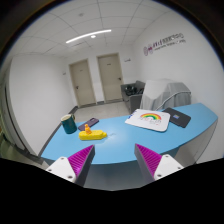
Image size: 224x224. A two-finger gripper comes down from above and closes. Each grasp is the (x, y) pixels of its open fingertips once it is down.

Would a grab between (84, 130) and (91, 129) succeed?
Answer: Yes

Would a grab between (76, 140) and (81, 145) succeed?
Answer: No

